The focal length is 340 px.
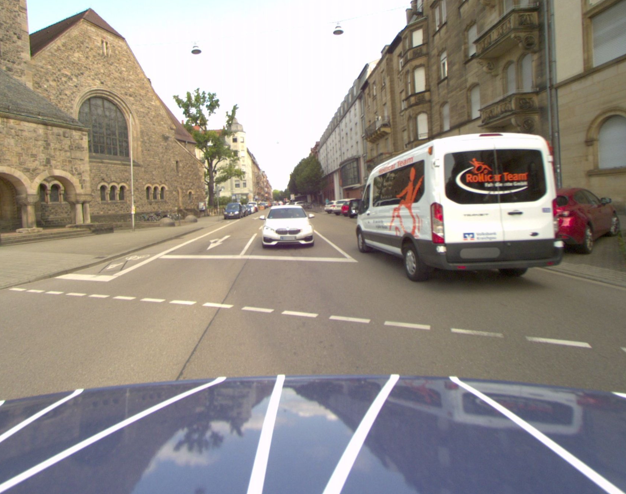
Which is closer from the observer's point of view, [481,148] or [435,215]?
[481,148]

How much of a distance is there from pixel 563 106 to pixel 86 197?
25.1 metres

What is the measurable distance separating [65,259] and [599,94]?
20.0 meters

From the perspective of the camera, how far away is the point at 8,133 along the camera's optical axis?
15.3 metres

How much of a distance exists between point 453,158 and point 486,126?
1521 centimetres

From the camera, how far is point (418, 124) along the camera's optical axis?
2602 centimetres

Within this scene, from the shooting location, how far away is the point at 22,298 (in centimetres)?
703

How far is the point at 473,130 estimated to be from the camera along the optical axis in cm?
2043

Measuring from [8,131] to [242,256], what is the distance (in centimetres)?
1545

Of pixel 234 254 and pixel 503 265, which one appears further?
pixel 234 254

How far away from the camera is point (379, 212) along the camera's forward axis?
888 centimetres

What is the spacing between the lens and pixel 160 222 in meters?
29.7

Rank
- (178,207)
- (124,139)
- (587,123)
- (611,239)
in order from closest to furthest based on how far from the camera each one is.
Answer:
(611,239), (587,123), (124,139), (178,207)

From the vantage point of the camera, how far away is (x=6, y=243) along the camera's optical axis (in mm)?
14746

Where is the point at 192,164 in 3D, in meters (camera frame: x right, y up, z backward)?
(-15.50, 10.45, -40.83)

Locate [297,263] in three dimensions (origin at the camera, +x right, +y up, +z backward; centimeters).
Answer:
(-48, -42, -928)

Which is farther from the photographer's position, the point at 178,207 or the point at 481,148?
the point at 178,207

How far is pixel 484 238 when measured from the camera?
457 cm

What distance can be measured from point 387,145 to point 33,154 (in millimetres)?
30246

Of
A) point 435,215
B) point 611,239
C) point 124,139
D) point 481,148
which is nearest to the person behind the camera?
point 481,148

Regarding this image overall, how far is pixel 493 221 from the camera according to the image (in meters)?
4.56

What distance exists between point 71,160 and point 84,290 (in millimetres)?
15721

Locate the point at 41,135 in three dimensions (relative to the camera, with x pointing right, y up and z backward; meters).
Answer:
(-15.23, 6.20, -16.87)
